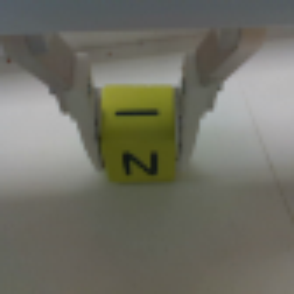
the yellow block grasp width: 33 millimetres
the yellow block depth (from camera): 170 millimetres
